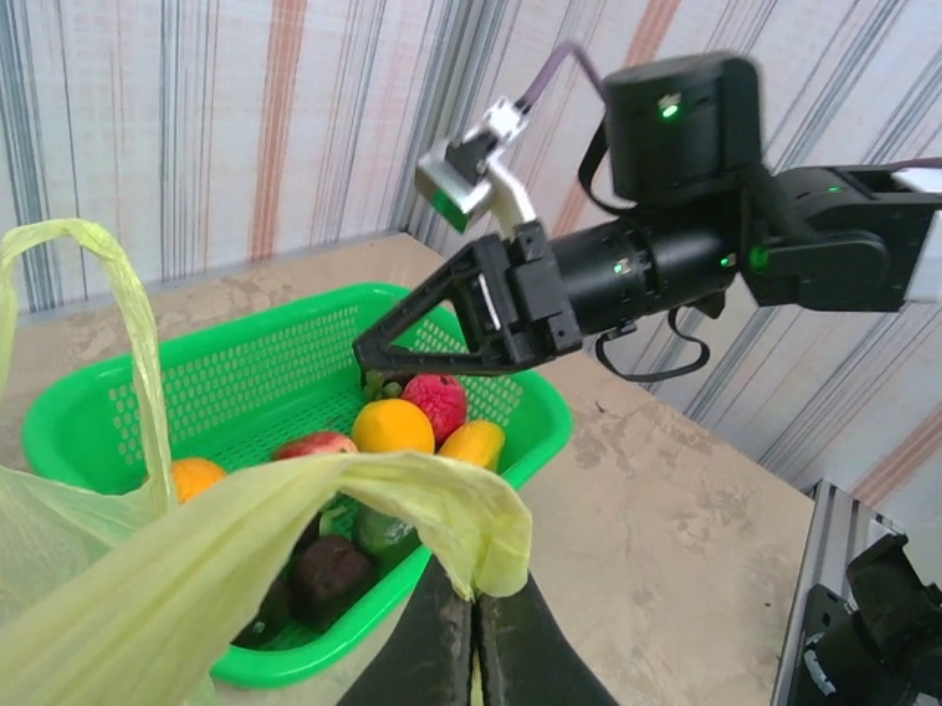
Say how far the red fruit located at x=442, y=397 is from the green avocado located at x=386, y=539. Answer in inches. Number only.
6.5
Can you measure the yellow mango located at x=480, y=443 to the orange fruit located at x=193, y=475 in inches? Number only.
9.5
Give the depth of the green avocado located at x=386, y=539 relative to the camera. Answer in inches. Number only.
16.0
